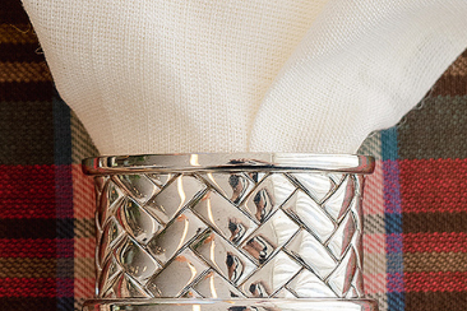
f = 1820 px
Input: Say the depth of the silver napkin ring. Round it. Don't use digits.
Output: thirty-three centimetres
